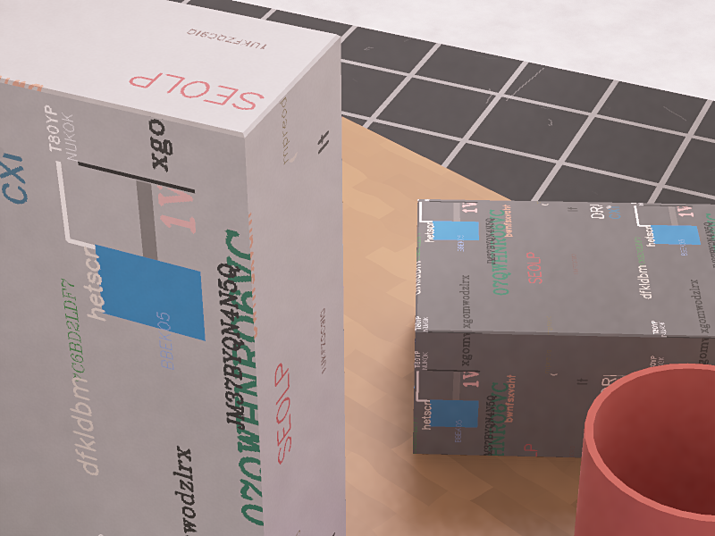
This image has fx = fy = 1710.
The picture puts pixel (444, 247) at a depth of 747 mm.
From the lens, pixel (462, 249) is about 745 mm away.
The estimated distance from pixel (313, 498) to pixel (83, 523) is 67 mm.
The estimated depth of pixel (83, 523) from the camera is 496 mm.
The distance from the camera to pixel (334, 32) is 1058 mm.
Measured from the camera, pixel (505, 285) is 724 mm away.
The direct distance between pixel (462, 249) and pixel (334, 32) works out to 347 mm.
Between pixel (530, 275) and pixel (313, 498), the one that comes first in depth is pixel (313, 498).
